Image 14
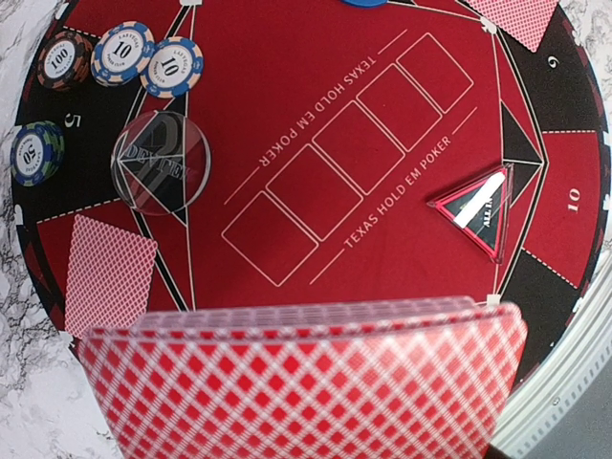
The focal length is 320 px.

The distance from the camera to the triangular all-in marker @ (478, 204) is 0.190 meters.
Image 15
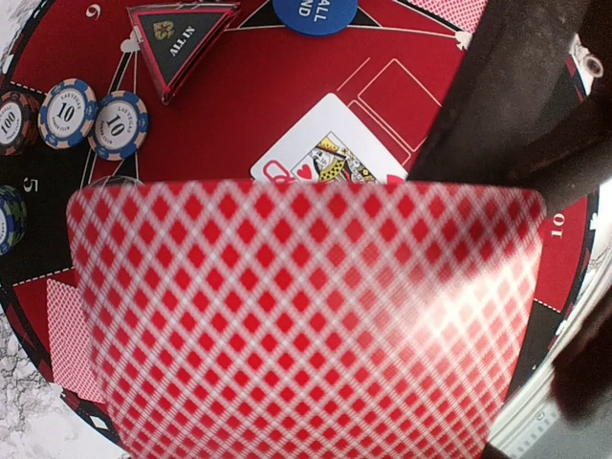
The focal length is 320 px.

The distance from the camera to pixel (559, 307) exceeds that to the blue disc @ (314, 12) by 0.063 meters.
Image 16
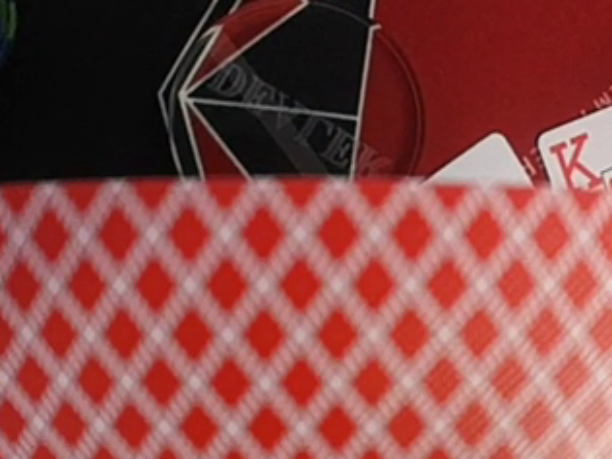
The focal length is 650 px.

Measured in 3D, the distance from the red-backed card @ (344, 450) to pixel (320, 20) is 0.132 meters.
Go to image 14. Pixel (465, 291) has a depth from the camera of 0.202 meters.
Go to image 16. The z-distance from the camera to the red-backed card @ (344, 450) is 0.038 meters.
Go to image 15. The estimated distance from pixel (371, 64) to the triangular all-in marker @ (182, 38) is 0.107 meters.
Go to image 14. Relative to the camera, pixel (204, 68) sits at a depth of 0.165 meters.
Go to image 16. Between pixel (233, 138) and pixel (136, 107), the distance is 0.026 meters.
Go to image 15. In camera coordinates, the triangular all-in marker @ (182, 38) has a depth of 0.145 meters.
